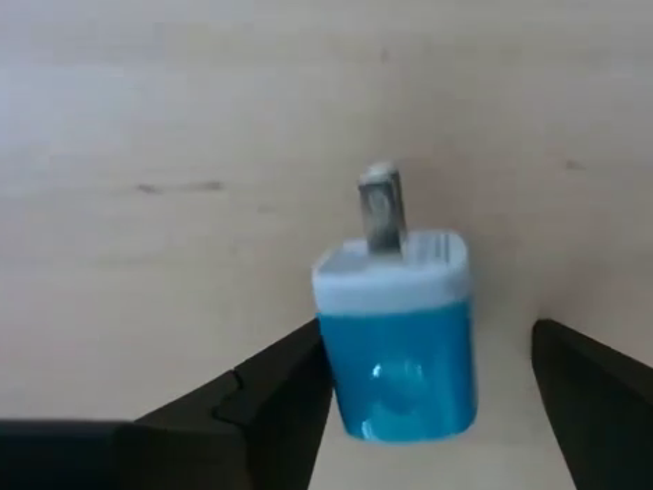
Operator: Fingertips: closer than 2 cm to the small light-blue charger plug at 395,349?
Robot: no
